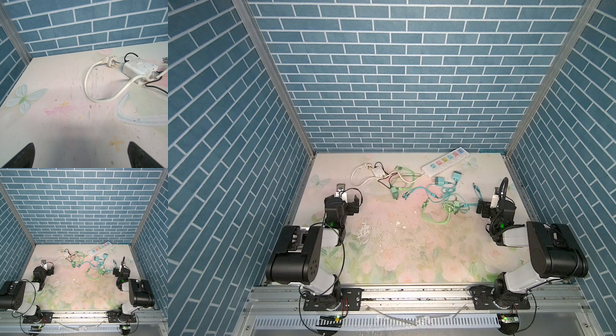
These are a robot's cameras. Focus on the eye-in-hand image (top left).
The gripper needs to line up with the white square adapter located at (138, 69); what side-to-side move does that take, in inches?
5.7 to the right

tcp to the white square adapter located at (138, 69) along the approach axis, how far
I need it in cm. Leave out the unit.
16.5

